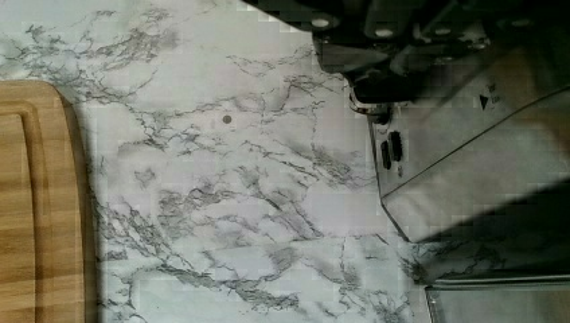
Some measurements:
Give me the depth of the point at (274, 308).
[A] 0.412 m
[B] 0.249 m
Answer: B
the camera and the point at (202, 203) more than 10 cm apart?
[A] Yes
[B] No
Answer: A
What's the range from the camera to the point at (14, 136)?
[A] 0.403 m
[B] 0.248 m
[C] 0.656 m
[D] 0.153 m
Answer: B
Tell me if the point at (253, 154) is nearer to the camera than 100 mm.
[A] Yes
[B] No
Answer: B
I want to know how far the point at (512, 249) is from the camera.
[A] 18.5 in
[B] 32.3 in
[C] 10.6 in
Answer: C
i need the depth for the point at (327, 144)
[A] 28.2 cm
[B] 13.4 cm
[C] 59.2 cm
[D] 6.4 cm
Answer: A
